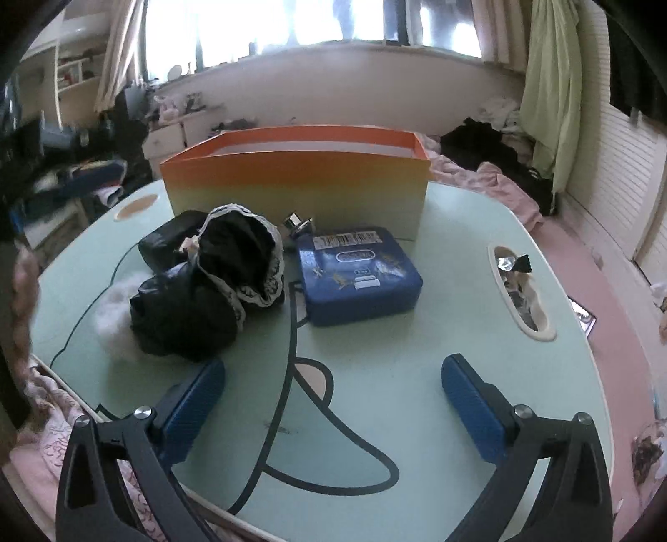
distance from camera to the box @ column 296, row 188 = 173 millimetres
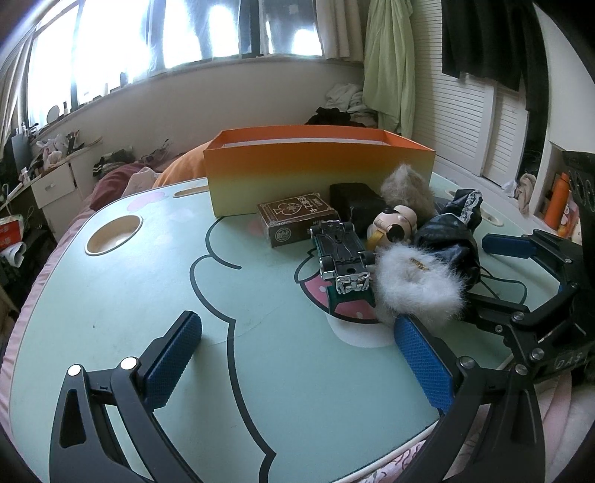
distance from camera to the mint table @ column 149, row 282 = 140 millimetres
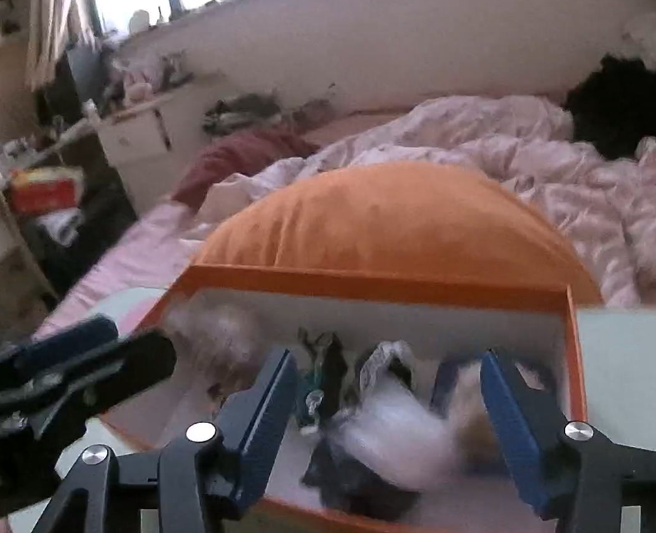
distance from camera to point column 126, row 248 = 985 millimetres
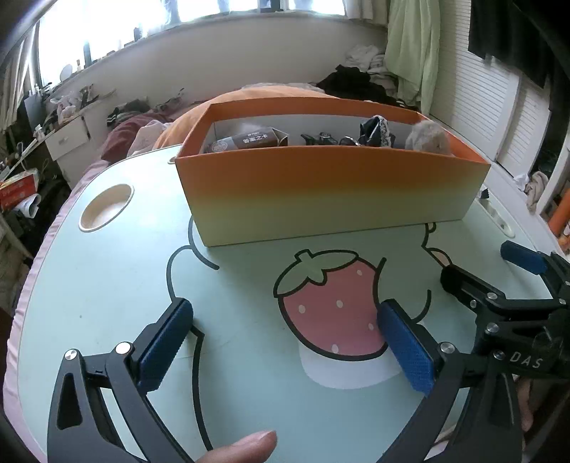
distance from camera to the brown packet @ column 249, row 139 = 156 millimetres
